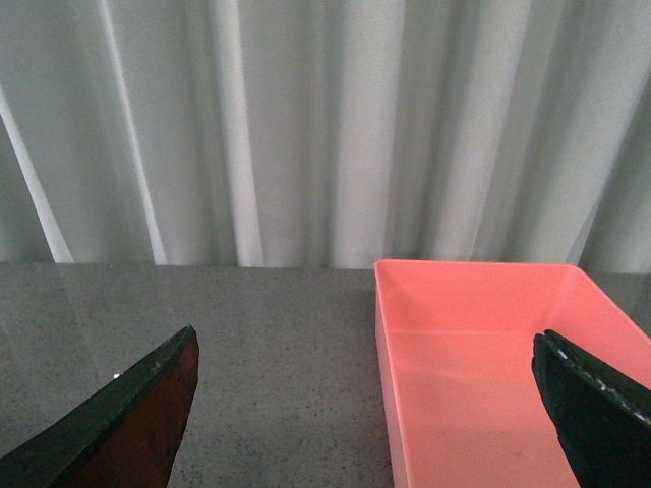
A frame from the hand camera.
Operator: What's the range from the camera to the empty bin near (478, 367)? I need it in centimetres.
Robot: It's 47.7 cm away.
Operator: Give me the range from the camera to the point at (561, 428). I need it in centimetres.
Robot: Estimated at 8.8 cm.
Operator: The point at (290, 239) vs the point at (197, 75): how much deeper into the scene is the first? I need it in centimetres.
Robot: by 10.6 cm
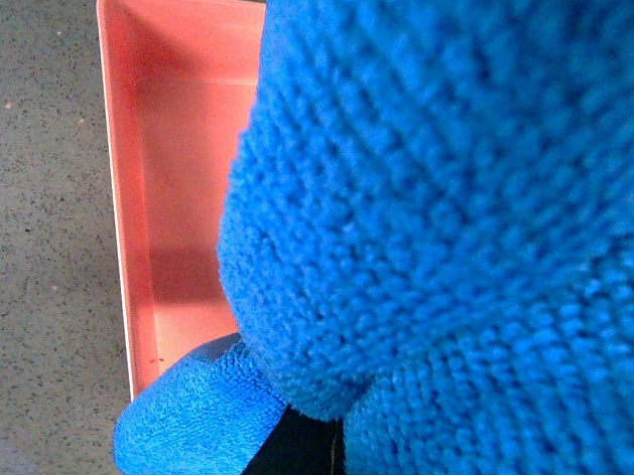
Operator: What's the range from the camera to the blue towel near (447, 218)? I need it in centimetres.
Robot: It's 5.0 cm away.
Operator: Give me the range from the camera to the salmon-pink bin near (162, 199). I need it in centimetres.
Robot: Estimated at 32.8 cm.
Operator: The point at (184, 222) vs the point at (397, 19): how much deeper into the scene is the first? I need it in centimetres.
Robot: by 28.8 cm
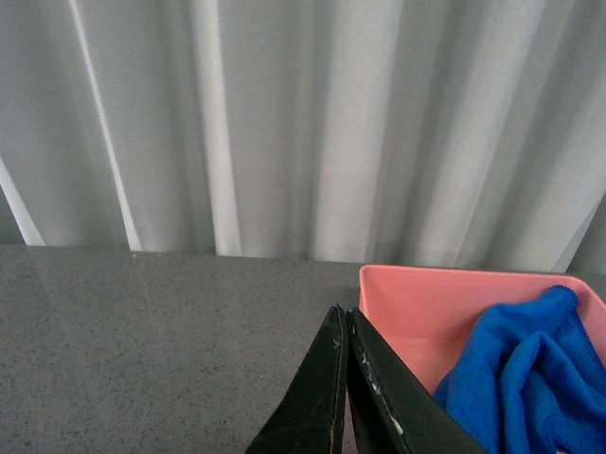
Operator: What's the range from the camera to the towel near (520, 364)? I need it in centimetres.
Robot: It's 33.8 cm away.
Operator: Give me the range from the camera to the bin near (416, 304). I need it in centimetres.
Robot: Estimated at 44.5 cm.
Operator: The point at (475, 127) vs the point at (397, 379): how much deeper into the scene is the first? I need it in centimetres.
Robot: by 39.1 cm
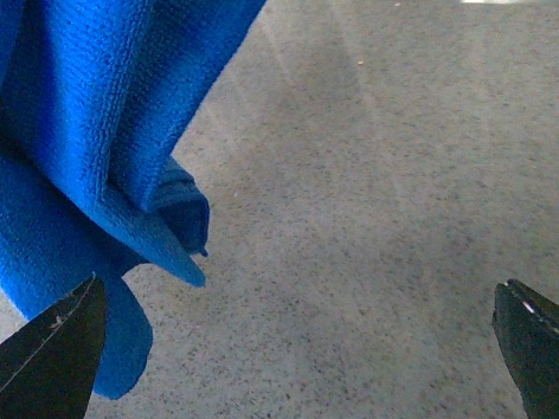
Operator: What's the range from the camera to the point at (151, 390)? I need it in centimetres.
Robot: It's 35.3 cm away.
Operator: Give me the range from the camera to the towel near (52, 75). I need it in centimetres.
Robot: Estimated at 11.4 cm.
